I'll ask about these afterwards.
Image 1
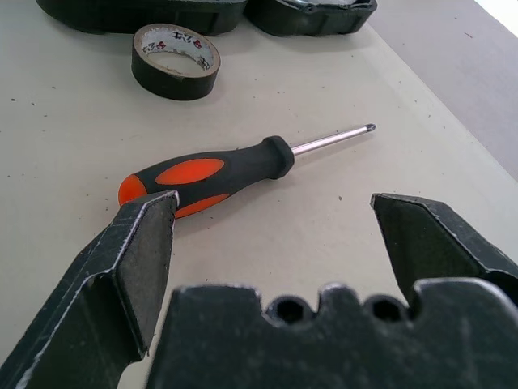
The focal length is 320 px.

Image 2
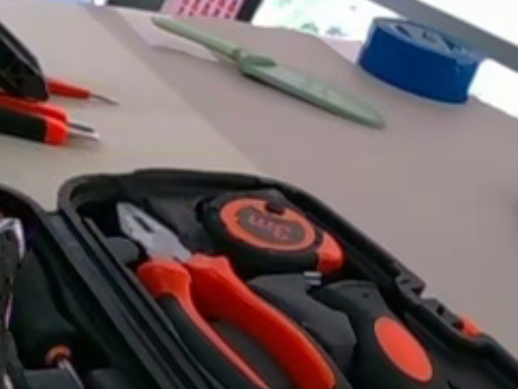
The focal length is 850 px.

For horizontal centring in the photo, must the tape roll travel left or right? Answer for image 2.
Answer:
left
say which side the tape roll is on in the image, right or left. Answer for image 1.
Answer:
left
